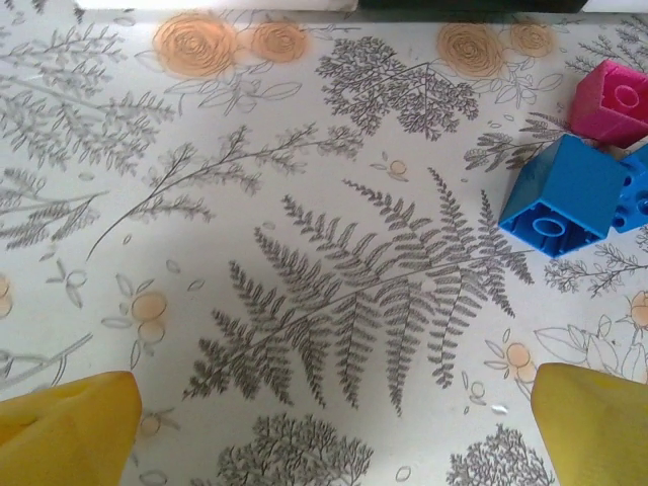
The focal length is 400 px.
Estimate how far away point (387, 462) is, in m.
0.150
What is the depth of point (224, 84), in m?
0.189
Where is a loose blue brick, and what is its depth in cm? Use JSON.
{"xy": [562, 197], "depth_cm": 16.0}
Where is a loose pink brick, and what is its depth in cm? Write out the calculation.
Pixel: (613, 101)
Edge pixels: (603, 144), (623, 66)
Size in pixels = √((623 − 603)² + (144 − 66)²) = 81 px
Real size ≈ 3.9 cm
Distance = focal length × real size ÷ size in pixels = 400 × 3.9 ÷ 81 = 19.3 cm
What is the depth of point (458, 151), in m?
0.197
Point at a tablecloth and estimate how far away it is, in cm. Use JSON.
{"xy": [334, 254], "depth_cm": 17.2}
